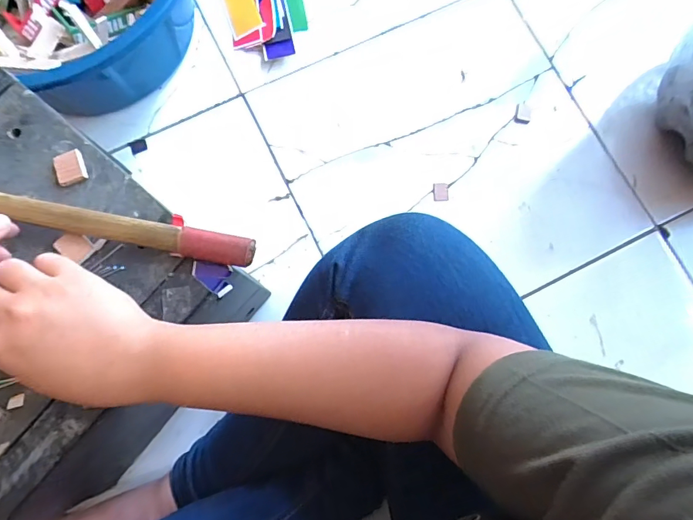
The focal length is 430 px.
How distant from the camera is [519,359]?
0.24 meters

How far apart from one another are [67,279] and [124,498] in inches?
11.57

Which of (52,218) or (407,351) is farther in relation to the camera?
(52,218)

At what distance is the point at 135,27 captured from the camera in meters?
0.43

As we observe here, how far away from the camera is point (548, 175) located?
0.57 meters

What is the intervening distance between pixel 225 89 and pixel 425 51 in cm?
27.8

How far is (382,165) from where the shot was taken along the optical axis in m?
0.55

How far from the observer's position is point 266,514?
381mm

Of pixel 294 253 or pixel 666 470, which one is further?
pixel 294 253

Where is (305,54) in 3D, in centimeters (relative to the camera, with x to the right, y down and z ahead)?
(-5.6, -27.9, 58.0)

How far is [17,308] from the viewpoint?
0.24 m

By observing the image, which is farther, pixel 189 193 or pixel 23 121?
pixel 189 193

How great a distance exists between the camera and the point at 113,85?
525 millimetres

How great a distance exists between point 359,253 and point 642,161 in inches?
17.87

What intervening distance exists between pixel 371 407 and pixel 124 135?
0.49 metres

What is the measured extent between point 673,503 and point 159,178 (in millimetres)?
569

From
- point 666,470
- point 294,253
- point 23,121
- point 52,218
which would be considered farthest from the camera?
point 294,253

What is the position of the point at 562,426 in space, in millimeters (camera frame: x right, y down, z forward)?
(98, 76, 194)

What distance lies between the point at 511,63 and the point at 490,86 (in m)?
0.05

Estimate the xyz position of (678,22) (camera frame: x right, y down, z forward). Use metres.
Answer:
(0.416, -0.297, 0.534)

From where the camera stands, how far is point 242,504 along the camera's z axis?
1.282 ft

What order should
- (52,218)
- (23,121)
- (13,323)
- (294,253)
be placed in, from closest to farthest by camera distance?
(13,323) < (52,218) < (23,121) < (294,253)

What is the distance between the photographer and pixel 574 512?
172 millimetres
